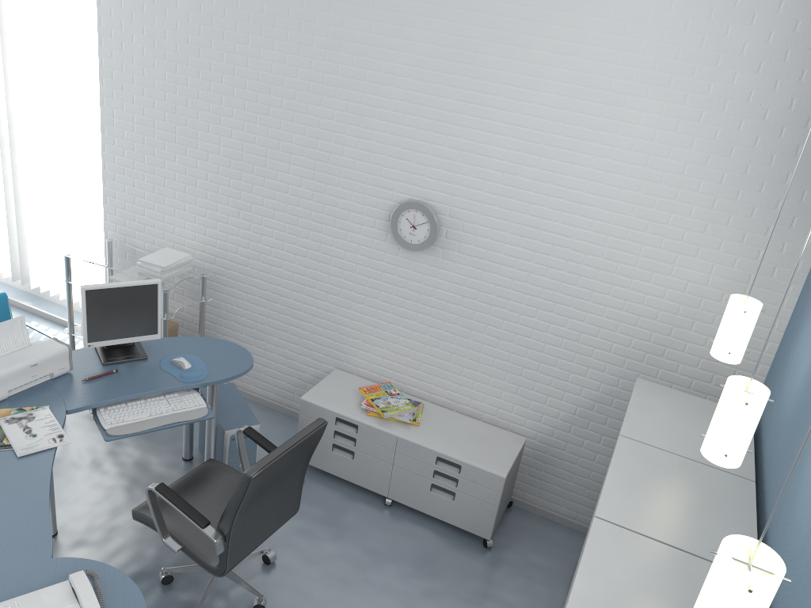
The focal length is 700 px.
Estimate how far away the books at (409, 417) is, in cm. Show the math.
Endpoints: (362, 407), (423, 407)
Real span ≈ 34.6 cm
Span in the image = 423 − 362 = 61 px
Depth = focal length × real span ÷ span in the image = 700 × 34.6 ÷ 61 = 397.0 cm
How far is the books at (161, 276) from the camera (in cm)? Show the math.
Endpoints: (137, 269), (191, 269)
Real span ≈ 34.3 cm
Span in the image = 191 − 137 = 54 px
Depth = focal length × real span ÷ span in the image = 700 × 34.3 ÷ 54 = 444.6 cm
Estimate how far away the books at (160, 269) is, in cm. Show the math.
Endpoints: (136, 267), (190, 267)
Real span ≈ 33.8 cm
Span in the image = 190 − 136 = 54 px
Depth = focal length × real span ÷ span in the image = 700 × 33.8 ÷ 54 = 438.1 cm
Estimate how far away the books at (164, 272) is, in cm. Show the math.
Endpoints: (136, 269), (191, 269)
Real span ≈ 33.9 cm
Span in the image = 191 − 136 = 55 px
Depth = focal length × real span ÷ span in the image = 700 × 33.9 ÷ 55 = 431.5 cm
